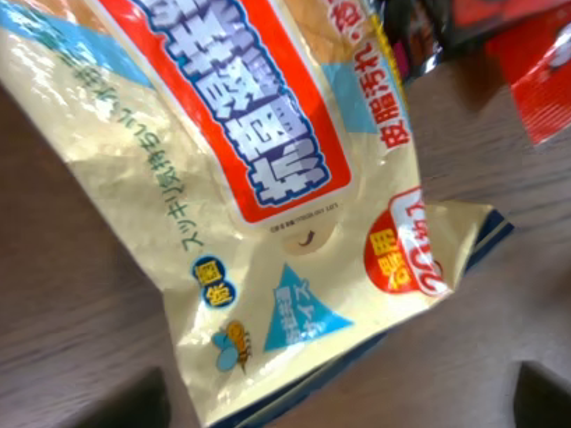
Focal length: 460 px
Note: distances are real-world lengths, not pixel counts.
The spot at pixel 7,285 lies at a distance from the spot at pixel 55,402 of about 6.0 centimetres.
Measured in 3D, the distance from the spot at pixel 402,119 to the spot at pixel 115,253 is 12.9 centimetres.
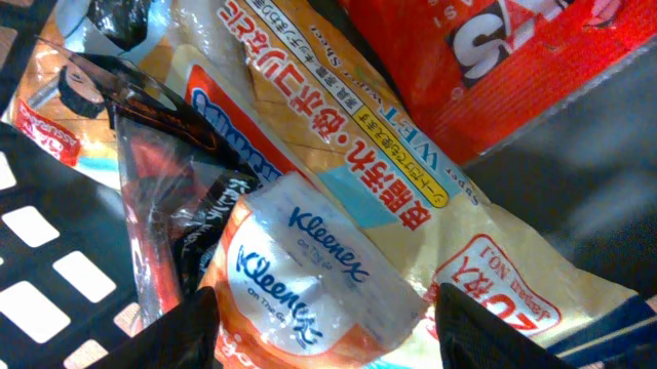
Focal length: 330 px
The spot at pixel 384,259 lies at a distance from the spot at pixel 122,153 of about 9.6 centimetres.
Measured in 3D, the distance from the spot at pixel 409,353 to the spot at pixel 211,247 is 7.7 centimetres.
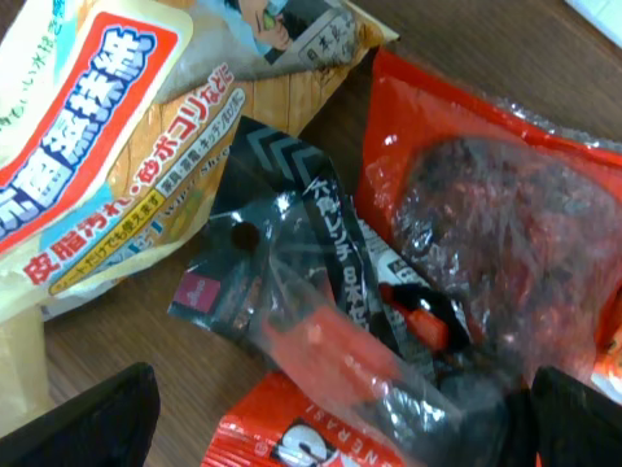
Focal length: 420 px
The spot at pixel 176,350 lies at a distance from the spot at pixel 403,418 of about 9.9 centimetres.
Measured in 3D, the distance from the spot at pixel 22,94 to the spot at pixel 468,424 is 17.9 centimetres.
